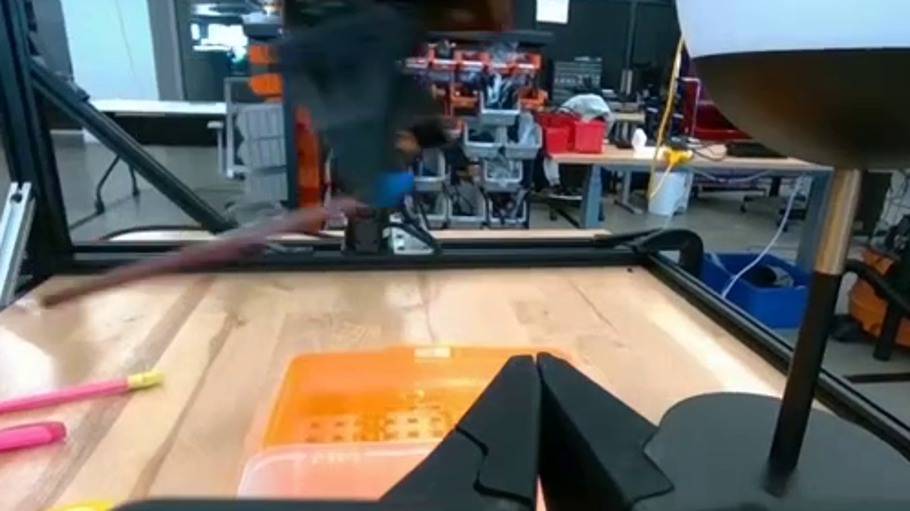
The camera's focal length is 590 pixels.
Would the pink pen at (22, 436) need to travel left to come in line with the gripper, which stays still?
no
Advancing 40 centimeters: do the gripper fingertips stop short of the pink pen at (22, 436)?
no
